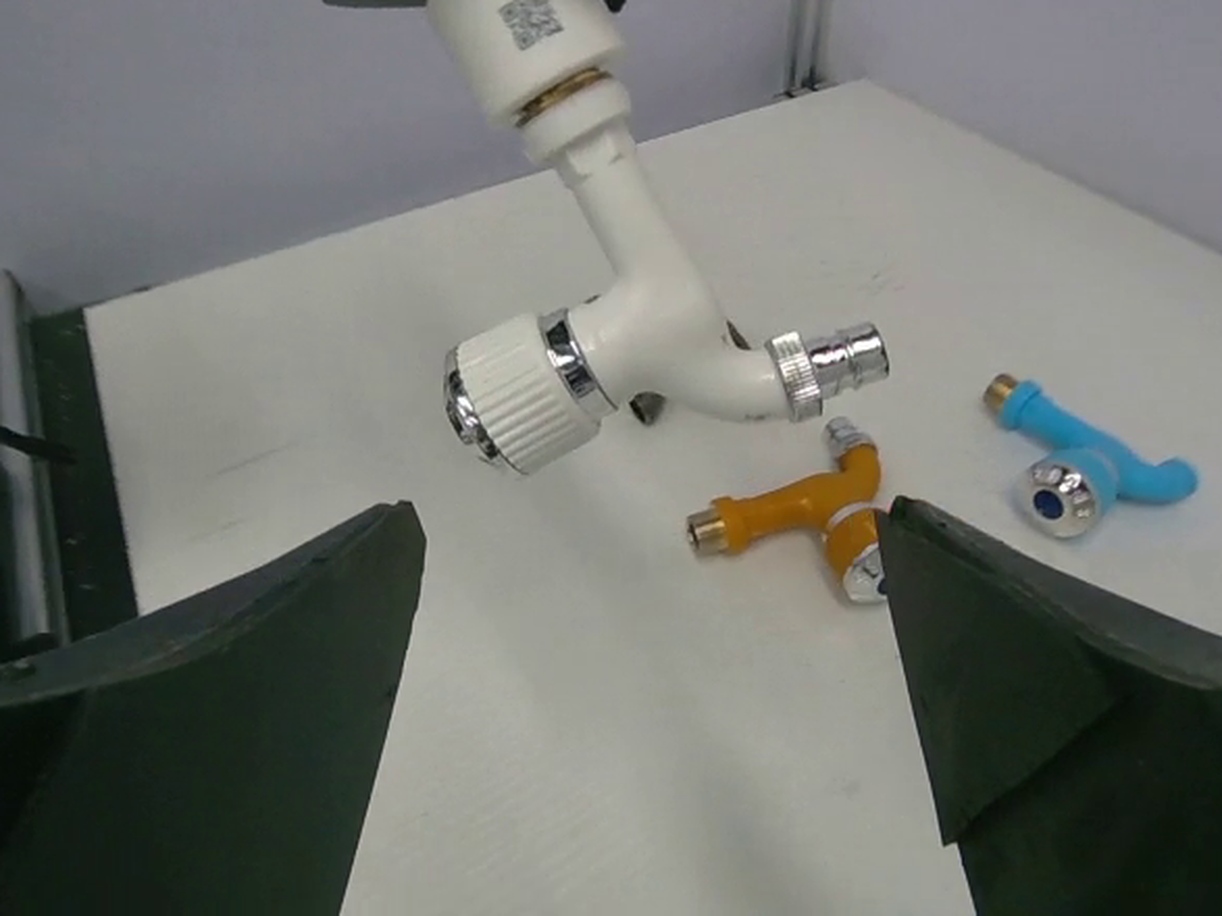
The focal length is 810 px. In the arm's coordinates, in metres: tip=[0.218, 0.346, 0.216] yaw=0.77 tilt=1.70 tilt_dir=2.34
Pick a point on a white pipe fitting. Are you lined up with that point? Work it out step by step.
White pipe fitting: pixel (521, 15)
Spot straight below the gripper: (661, 888)
Offset right in the picture: about -0.027 m
Offset up in the picture: about 0.086 m
Picture right, in the arm's axes = (cos(yaw), sin(yaw)) = (cos(0.77), sin(0.77)) = (0.718, 0.696)
Picture up, in the arm's axes = (-sin(yaw), cos(yaw)) = (-0.696, 0.718)
Move = offset right * picture right + offset up * picture up = -0.027 * (0.718, 0.696) + 0.086 * (-0.696, 0.718) = (-0.079, 0.043) m
Goal = tip + move = (0.218, 0.346) + (-0.079, 0.043) = (0.139, 0.389) m
Length of the move = sqrt((-0.079)^2 + 0.043^2) = 0.090 m
Lined up (within 0.02 m)? 0.090 >= 0.02, so no
